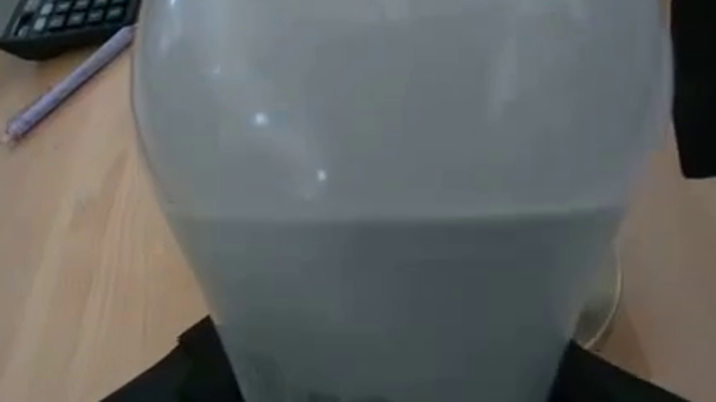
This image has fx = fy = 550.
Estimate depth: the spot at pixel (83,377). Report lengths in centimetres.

I'd say 25 cm.

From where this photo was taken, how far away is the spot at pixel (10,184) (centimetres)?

Close to 35 cm.

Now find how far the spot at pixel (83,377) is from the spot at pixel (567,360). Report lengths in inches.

Just about 10 in.

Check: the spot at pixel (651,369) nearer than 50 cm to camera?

Yes

